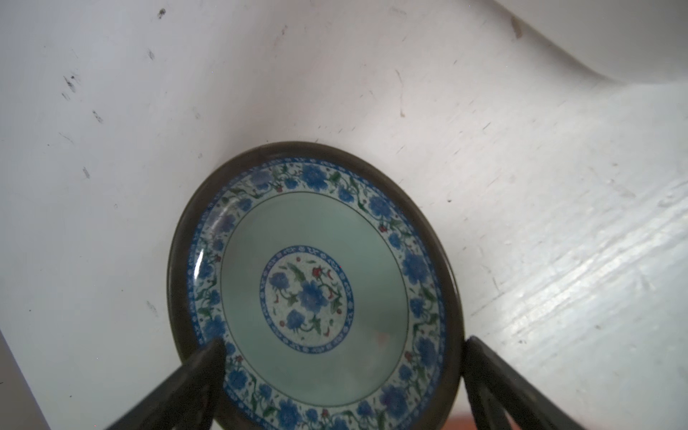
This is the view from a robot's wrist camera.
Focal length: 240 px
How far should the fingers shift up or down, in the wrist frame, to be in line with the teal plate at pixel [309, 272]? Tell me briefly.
Moving 0.3 in up aligns it.
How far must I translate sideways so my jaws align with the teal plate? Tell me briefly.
Roughly 0.6 in left.
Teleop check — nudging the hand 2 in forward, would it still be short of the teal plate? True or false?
false
